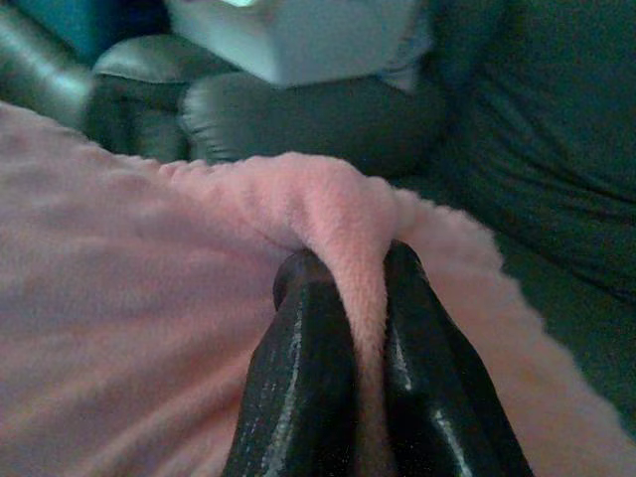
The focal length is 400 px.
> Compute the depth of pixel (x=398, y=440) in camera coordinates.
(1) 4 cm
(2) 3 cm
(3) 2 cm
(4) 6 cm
4
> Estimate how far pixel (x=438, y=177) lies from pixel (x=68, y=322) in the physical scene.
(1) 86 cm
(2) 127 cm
1
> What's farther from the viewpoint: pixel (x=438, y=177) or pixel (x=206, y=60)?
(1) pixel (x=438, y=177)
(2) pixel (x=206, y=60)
1
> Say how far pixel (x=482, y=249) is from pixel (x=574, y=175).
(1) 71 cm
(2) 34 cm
1
